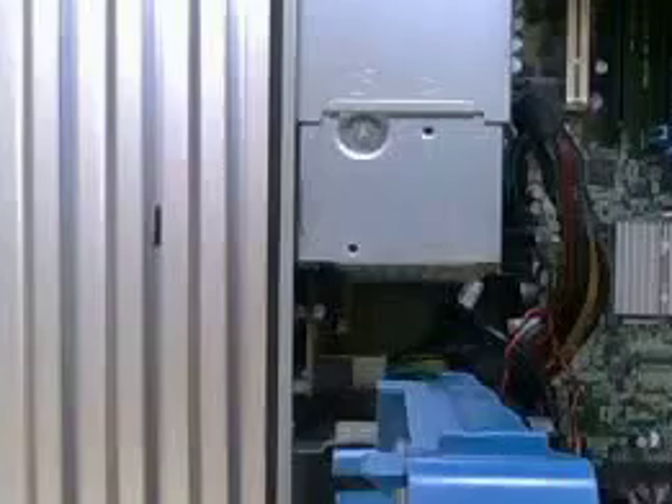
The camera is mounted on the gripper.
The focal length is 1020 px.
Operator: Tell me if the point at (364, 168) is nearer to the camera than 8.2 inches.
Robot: no
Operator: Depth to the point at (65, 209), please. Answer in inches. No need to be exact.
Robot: 19 inches
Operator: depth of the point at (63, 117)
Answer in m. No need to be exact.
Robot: 0.49 meters
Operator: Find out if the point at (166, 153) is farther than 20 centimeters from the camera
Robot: yes
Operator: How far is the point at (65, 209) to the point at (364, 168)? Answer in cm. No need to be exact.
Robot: 21 centimeters
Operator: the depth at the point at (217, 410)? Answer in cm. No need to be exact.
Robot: 48 centimeters
